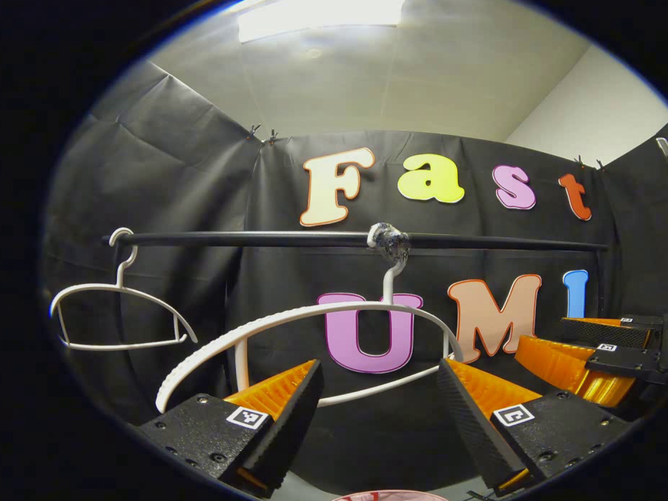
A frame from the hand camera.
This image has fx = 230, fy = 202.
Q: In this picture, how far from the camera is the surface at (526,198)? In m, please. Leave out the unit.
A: 0.553
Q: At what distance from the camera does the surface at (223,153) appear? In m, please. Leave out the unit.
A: 0.689
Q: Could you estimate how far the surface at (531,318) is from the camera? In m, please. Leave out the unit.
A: 0.412
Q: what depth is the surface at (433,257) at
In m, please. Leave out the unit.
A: 0.537
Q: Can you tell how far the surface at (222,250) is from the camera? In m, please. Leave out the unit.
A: 0.652
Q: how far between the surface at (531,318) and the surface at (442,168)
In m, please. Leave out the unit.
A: 0.591
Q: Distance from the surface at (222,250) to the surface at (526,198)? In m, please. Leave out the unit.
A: 1.007
